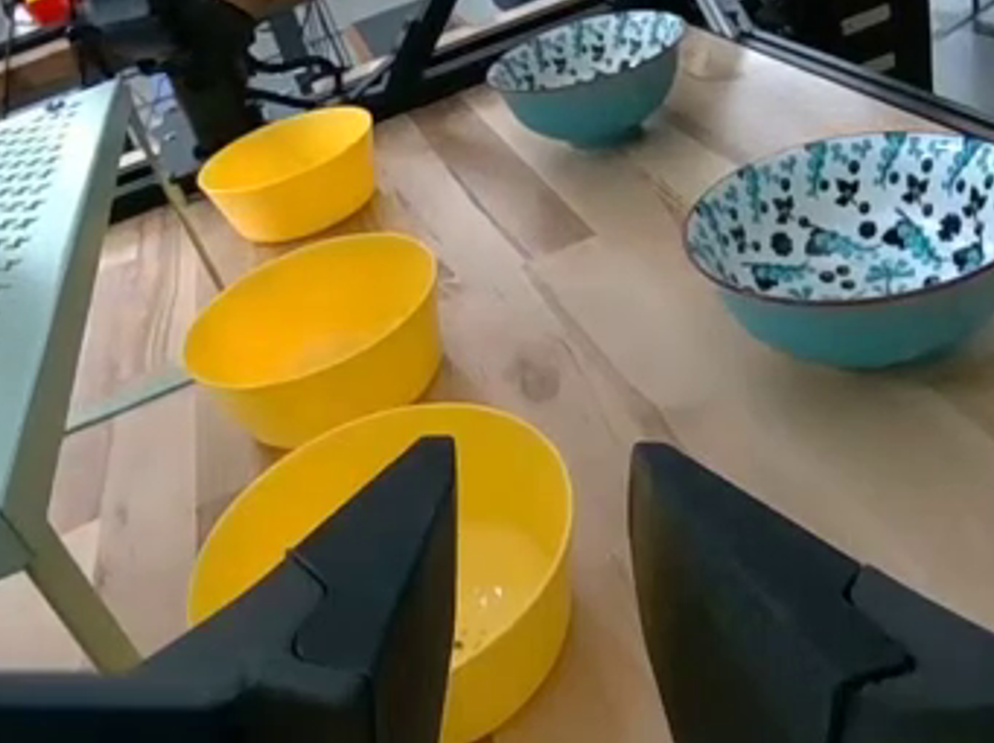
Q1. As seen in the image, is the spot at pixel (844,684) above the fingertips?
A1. No.

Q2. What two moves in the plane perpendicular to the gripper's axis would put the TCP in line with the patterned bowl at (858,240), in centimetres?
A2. In the end effector's frame, pointing the fingers straight at the patterned bowl at (858,240) calls for a shift of 15.1 cm to the right and 4.5 cm down.

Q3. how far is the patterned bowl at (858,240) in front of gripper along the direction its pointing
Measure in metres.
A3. About 0.288 m along the axis.

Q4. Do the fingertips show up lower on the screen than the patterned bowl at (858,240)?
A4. Yes.

